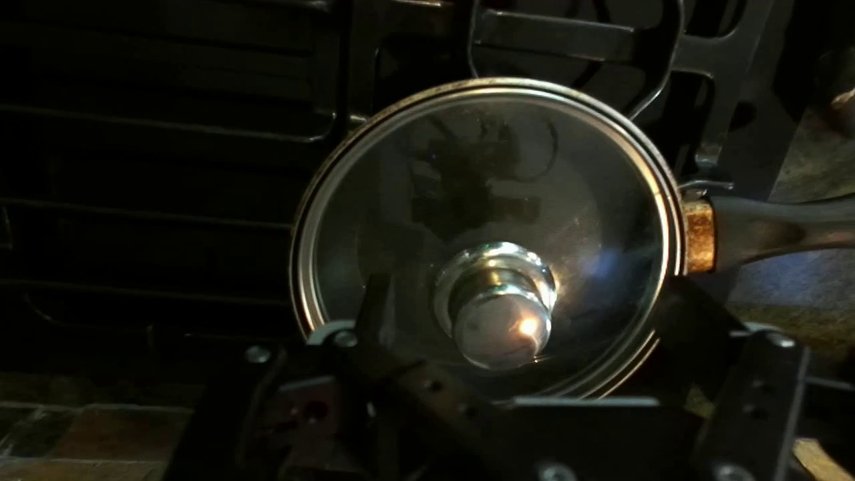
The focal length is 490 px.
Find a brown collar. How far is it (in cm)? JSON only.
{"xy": [700, 237], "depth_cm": 24.4}
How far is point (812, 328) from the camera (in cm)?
39.2
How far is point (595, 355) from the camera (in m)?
0.28
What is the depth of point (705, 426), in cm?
7.9
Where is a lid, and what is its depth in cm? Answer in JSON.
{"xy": [481, 208], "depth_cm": 25.2}
